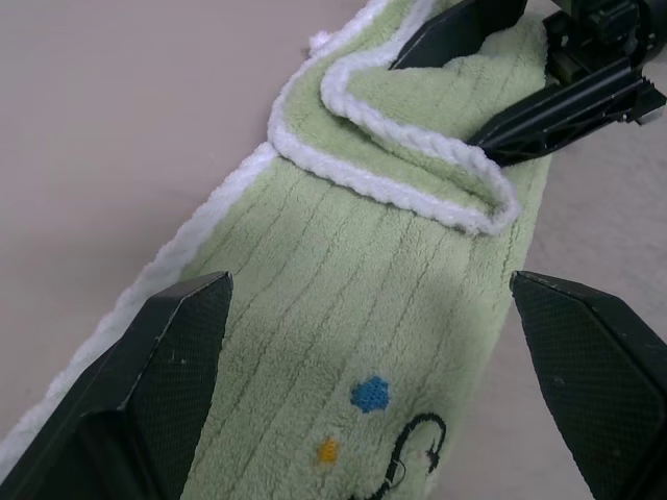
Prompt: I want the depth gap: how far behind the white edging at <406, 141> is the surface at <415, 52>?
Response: ~35 mm

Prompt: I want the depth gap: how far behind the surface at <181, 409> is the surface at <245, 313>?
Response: ~56 mm

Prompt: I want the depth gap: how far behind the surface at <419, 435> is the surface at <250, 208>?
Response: ~35 mm

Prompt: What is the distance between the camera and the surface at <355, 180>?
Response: ~154 mm

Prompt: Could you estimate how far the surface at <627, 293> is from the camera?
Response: ~159 mm

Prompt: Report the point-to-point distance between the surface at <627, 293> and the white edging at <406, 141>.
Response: ~105 mm

